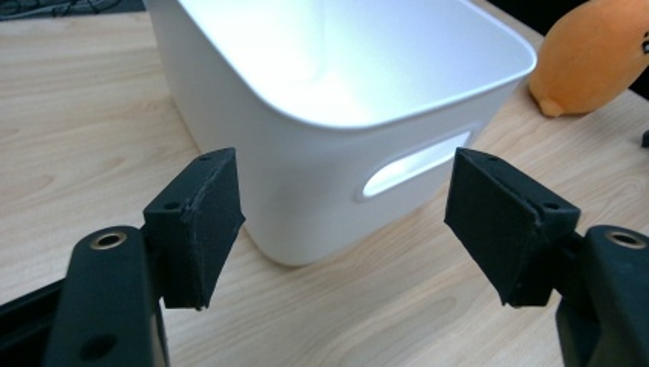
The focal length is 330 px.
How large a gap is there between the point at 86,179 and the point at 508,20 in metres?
0.741

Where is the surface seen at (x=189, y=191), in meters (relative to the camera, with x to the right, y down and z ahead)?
(-0.033, 0.002, 0.080)

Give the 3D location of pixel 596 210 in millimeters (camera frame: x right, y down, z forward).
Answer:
(281, 27, 341)

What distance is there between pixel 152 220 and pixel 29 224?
0.745 ft

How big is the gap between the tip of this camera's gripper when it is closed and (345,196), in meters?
0.077

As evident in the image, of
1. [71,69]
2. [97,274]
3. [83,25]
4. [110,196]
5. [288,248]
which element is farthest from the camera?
[83,25]

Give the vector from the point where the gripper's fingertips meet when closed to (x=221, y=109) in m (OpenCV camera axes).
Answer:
(-0.062, -0.037, 0.077)

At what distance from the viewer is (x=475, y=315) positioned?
244mm

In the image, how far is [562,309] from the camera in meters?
0.072

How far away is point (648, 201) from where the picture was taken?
14.45 inches

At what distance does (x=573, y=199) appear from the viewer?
34.5 cm

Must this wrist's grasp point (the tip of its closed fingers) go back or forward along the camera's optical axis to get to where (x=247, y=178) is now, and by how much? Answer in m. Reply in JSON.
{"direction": "forward", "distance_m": 0.080}

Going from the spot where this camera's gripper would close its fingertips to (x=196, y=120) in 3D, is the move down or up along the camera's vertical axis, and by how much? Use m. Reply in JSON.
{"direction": "up", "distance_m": 0.043}

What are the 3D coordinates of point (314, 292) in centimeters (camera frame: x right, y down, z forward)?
(-0.7, 7.7, 23.3)

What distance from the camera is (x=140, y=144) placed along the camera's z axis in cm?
28.6

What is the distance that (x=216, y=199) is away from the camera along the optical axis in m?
0.088

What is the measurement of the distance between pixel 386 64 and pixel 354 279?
7.94 inches

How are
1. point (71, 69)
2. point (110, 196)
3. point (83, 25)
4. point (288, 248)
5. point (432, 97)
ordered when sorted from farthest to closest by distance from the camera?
point (83, 25) → point (71, 69) → point (432, 97) → point (110, 196) → point (288, 248)

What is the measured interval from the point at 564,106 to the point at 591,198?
0.464ft

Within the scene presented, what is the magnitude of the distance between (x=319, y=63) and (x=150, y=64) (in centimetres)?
18.2

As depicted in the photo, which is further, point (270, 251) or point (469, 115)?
point (270, 251)

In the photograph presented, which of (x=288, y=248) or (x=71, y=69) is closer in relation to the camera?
(x=288, y=248)

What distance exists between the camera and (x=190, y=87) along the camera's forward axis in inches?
8.96

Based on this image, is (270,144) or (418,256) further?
(418,256)

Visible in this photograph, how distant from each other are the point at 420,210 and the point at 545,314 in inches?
4.84

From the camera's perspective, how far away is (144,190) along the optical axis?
260 mm

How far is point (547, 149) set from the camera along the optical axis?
1.295 ft
